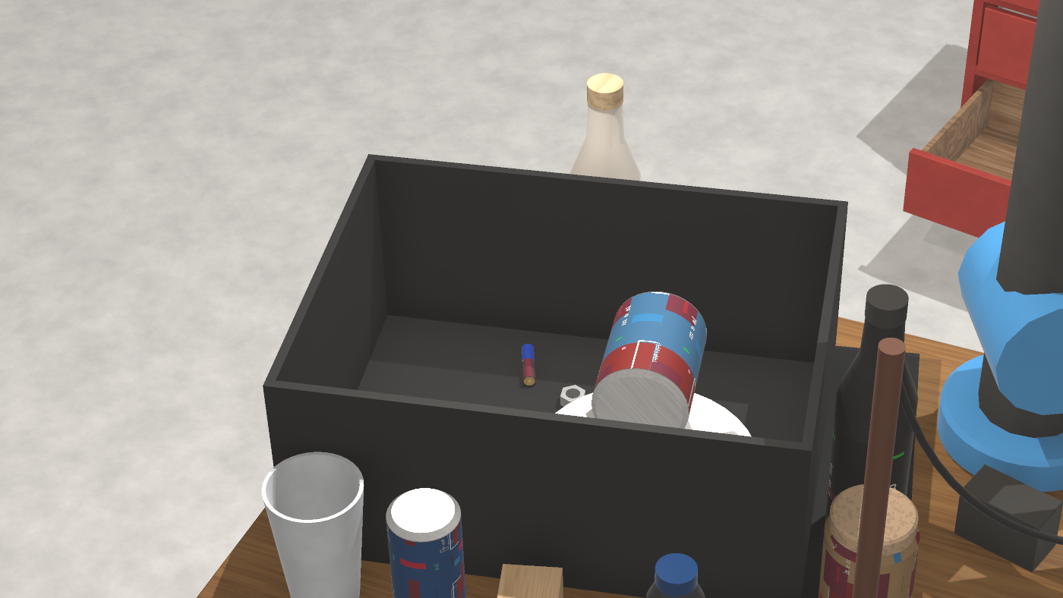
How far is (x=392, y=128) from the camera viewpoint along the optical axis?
3460 mm

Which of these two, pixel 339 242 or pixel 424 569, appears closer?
pixel 424 569

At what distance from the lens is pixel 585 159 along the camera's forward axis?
1780mm

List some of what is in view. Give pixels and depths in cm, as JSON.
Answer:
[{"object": "nut", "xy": [570, 394], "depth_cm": 178.5}, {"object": "cup", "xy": [321, 542], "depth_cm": 153.9}]

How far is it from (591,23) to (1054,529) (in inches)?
86.43

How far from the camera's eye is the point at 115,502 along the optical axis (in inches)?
109.89

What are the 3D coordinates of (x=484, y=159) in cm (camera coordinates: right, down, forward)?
(-7.4, -22.2, 338.5)

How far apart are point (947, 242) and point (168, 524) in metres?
1.235

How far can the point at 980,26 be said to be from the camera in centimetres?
305.2

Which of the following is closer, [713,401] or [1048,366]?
[1048,366]

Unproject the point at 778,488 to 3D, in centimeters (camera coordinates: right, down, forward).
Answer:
(17.6, 13.5, 151.4)

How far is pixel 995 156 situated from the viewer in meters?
3.118

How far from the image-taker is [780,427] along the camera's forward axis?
1753mm

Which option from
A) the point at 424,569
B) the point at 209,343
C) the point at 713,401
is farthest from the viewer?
the point at 209,343

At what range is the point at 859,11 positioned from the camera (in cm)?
371.1

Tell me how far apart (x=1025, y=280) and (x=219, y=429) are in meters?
1.532

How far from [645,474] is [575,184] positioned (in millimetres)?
313

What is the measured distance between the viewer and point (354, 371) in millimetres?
1783
